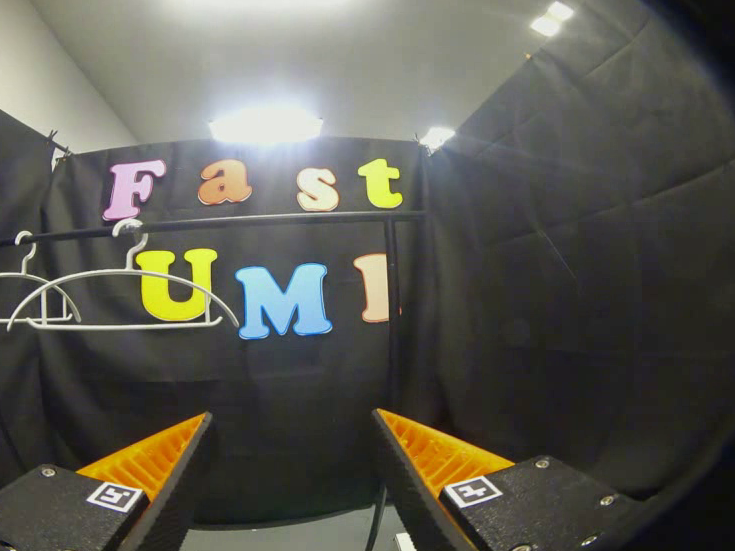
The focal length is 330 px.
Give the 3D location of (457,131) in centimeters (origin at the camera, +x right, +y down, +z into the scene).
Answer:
(40.9, -66.2, 118.0)

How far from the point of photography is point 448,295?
3.856 feet

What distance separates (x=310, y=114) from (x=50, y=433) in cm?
322.8

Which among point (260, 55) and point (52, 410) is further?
point (260, 55)

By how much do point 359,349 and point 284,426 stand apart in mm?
435

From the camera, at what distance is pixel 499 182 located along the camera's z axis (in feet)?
3.215

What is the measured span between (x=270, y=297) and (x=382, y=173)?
780 mm

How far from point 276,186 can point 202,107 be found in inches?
71.61

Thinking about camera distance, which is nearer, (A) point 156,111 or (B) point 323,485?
(B) point 323,485

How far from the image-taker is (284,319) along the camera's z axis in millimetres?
1115

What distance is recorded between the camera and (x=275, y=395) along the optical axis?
1.047 meters

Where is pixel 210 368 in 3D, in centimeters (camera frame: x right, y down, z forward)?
(-53.5, 38.1, 98.2)

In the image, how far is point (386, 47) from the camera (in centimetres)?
178.6

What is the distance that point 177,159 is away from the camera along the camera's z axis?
110.8cm

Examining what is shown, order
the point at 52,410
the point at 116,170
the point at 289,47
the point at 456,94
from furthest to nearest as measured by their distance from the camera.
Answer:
the point at 456,94, the point at 289,47, the point at 116,170, the point at 52,410

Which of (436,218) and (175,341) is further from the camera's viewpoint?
(436,218)

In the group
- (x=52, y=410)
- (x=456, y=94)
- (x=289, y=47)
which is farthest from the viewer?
(x=456, y=94)

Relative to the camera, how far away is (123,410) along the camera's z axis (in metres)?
0.811

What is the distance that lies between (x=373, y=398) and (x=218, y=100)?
8.848 feet

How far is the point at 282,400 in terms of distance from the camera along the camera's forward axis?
1051mm

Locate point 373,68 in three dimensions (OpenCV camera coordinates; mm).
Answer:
(163, -1827, 2037)

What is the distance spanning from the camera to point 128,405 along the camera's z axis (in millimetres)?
825

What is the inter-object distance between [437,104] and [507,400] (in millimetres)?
2834
